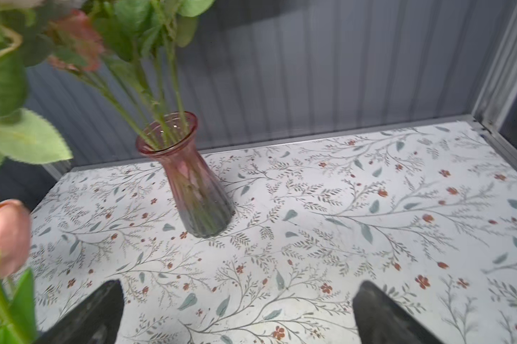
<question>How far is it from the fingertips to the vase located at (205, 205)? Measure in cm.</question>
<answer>32.9cm</answer>
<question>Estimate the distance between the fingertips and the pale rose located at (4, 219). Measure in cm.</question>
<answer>15.8cm</answer>
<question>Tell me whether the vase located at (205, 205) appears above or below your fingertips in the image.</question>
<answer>above</answer>
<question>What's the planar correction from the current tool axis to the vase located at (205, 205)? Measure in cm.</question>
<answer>left: 6.5cm; down: 16.5cm</answer>
